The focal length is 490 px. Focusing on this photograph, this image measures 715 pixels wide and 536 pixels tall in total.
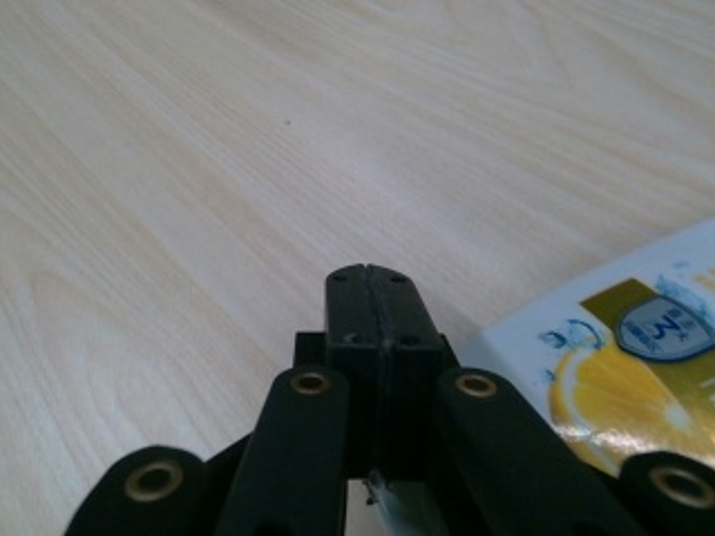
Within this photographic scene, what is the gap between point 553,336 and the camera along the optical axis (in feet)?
0.424

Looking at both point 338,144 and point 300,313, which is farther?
point 338,144

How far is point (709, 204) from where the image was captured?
141mm

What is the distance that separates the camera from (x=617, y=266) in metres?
0.135

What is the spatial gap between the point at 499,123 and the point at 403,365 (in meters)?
0.111

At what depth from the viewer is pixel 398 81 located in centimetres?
17.2

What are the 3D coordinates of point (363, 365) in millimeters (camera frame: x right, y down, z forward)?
(1, 15, 76)

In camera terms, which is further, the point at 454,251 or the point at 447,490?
the point at 454,251

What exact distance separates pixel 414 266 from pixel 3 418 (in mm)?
130

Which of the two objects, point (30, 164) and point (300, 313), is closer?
point (300, 313)

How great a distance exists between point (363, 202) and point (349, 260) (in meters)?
0.020

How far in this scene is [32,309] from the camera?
0.489ft

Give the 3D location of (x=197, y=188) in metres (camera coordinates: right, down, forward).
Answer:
(-0.055, -0.027, 0.162)

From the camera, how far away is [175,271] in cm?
14.9

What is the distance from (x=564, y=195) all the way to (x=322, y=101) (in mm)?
85

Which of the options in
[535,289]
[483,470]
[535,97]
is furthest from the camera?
[535,97]

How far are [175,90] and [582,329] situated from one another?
0.534ft

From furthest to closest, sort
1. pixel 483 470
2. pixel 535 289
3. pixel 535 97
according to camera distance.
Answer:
1. pixel 535 97
2. pixel 535 289
3. pixel 483 470

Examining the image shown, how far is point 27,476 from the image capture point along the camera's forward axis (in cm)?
12.7

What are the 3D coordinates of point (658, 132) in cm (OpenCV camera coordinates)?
(8.9, -4.0, 15.2)

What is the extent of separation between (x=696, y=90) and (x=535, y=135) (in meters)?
0.050

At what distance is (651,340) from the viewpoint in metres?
0.126

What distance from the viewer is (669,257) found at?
0.443ft
